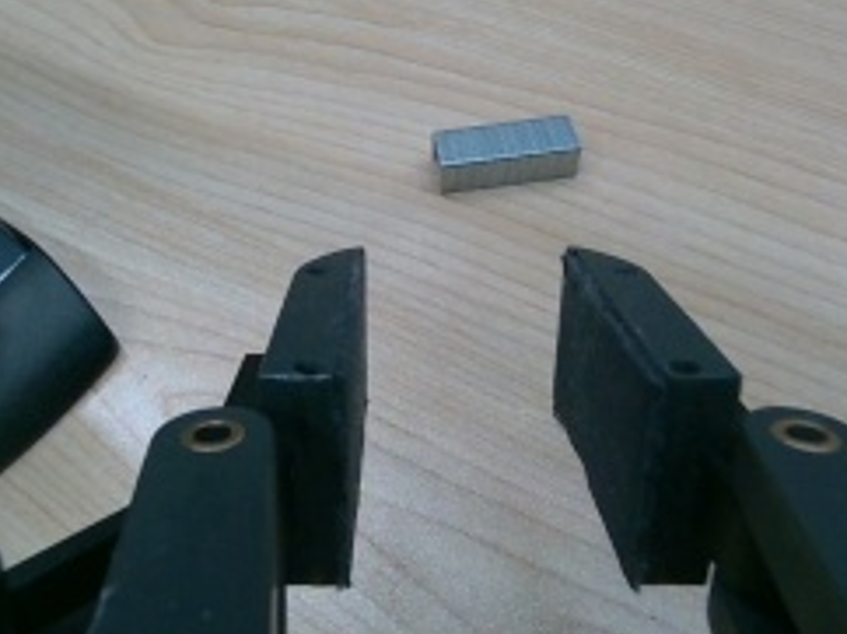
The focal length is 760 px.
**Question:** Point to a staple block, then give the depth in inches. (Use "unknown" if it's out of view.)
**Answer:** 509,152, 7.2 inches

